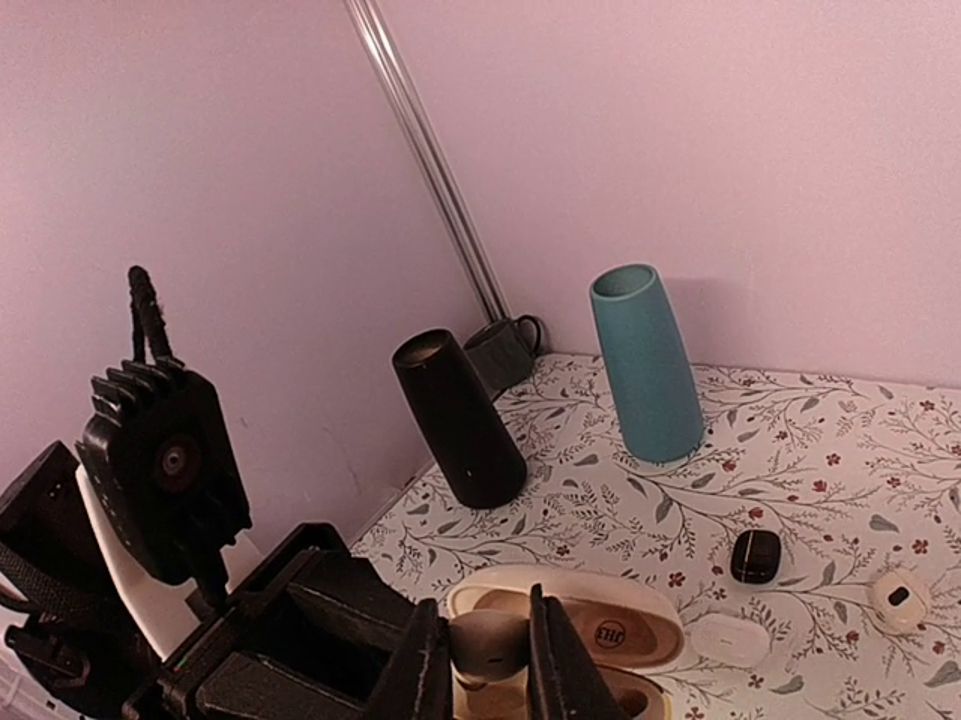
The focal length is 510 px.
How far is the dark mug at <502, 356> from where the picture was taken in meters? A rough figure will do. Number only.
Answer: 0.81
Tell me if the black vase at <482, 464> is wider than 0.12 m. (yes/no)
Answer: No
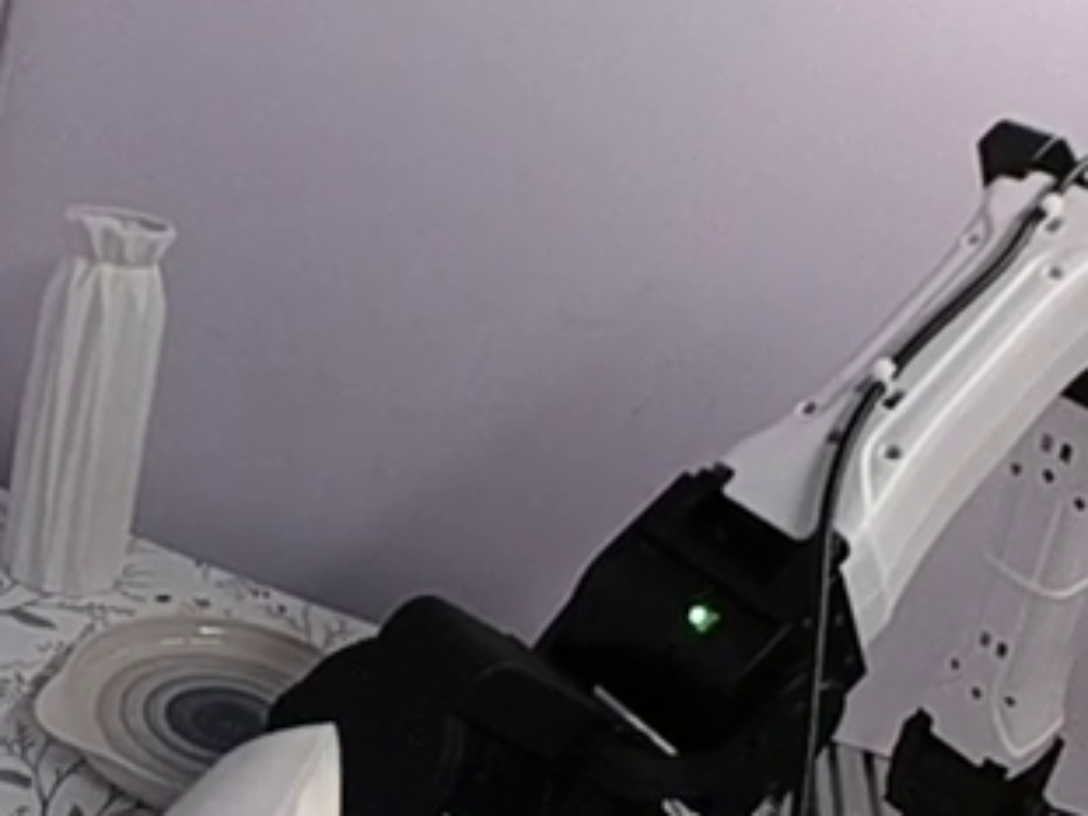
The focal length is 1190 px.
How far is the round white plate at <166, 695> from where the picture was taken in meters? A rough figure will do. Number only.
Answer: 0.66
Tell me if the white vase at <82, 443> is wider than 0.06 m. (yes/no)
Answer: Yes
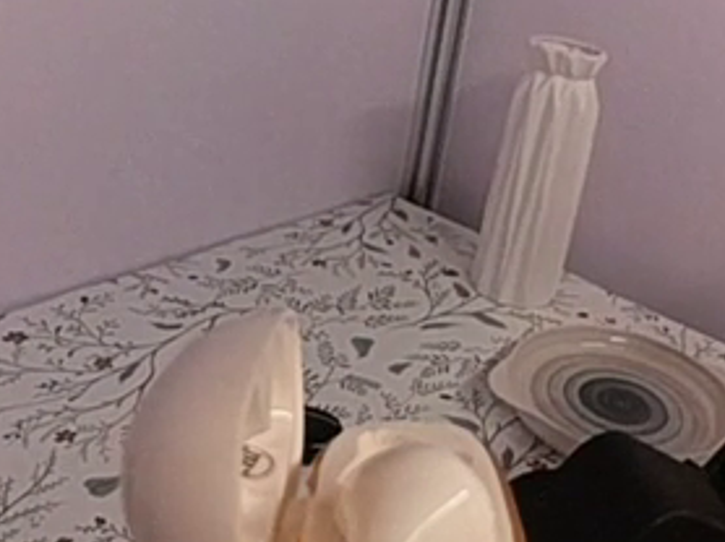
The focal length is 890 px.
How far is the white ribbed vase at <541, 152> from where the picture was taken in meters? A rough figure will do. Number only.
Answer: 0.76
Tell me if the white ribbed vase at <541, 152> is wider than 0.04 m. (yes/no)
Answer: Yes
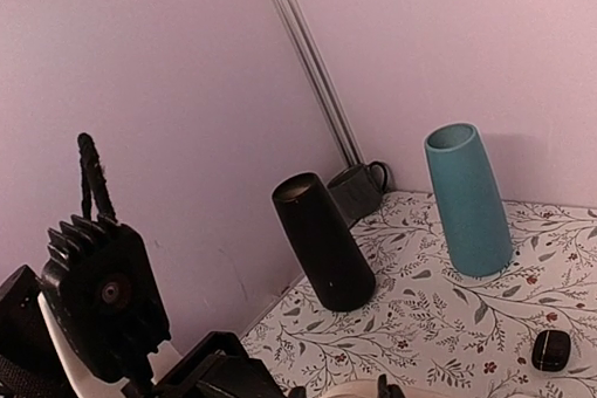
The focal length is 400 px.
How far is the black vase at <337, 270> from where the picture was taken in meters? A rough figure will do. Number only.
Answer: 0.57
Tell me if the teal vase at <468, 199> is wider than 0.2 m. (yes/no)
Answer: No
